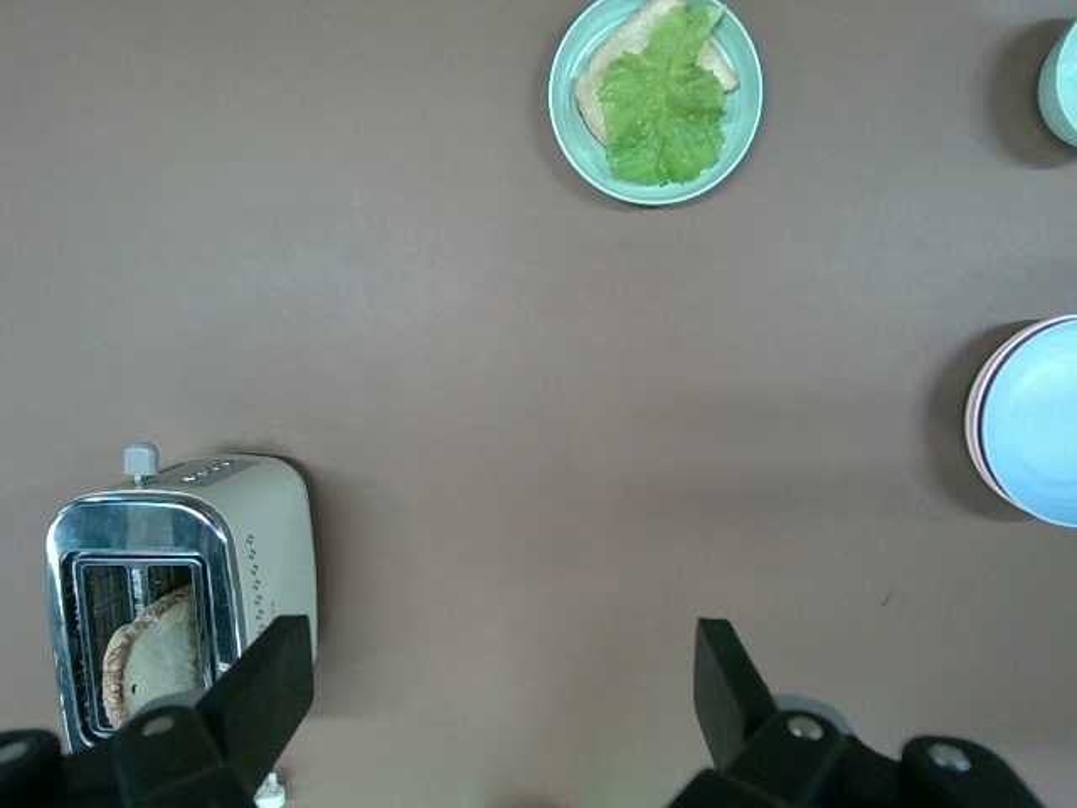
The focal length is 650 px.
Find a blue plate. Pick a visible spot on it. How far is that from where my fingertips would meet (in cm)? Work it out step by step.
Where the fingertips would meet: pixel (502, 657), depth ~ 16.4 cm
Blue plate: pixel (1030, 403), depth ~ 63.4 cm
Ahead = object depth - fingertip depth = 63.4 - 16.4 = 47.0 cm
Right of the fingertips ~ 48.8 cm
Down from the fingertips ~ -7.0 cm
Straight-line distance = sqrt(ahead**2 + right**2 + down**2) = sqrt(47.0**2 + 48.8**2 + (-7.0)**2) = 68.1 cm
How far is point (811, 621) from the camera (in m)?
0.685
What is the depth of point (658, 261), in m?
0.641
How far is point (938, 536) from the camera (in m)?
0.672
